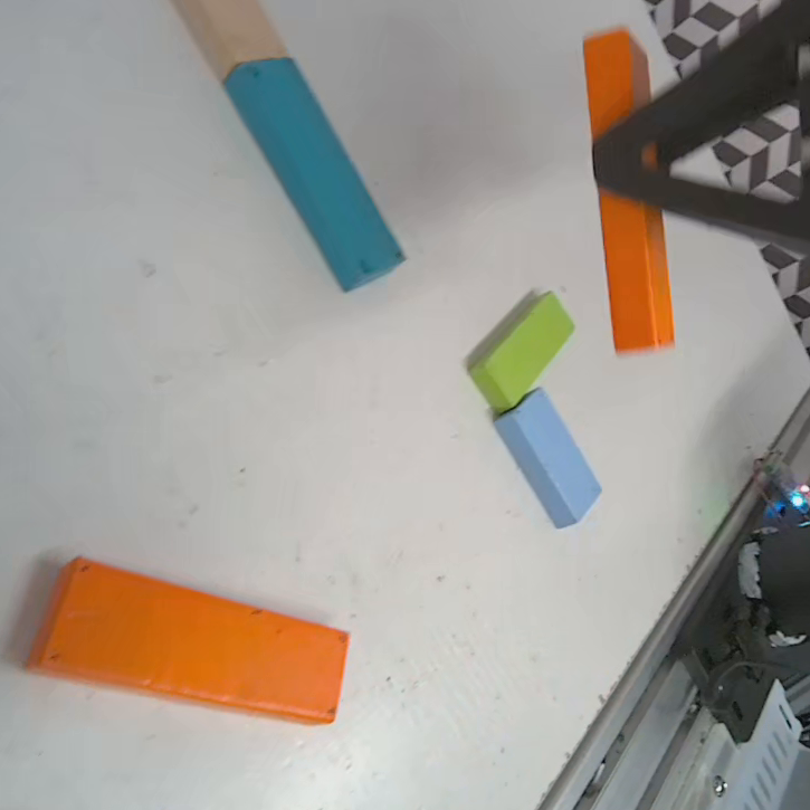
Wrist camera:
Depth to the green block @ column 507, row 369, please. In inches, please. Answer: approx. 14.4 inches
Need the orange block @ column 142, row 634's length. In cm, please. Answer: approx. 9.1 centimetres
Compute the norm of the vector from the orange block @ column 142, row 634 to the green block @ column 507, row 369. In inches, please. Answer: approx. 7.8 inches
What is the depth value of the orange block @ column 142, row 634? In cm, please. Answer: approx. 21.9 centimetres
